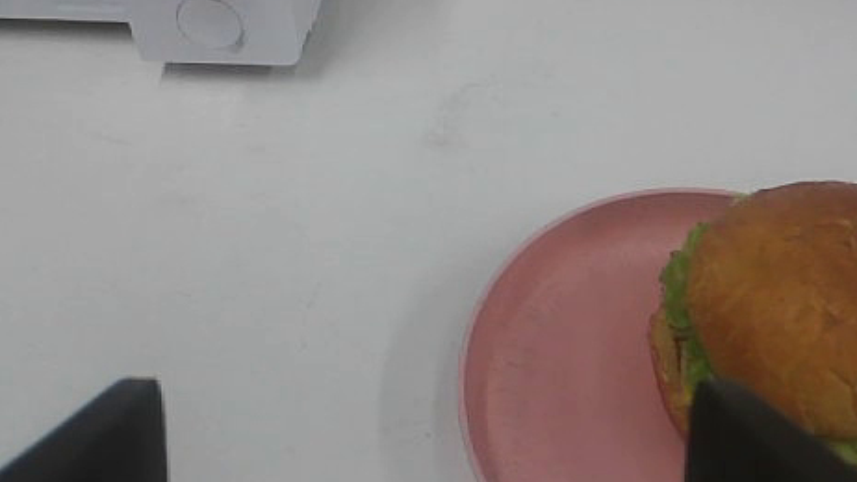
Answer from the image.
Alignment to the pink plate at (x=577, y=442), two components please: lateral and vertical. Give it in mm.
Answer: right 65 mm, down 153 mm
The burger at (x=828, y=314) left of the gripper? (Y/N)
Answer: N
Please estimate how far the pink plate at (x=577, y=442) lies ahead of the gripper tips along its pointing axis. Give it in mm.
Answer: 213 mm
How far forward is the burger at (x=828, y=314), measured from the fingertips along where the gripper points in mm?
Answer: 168 mm
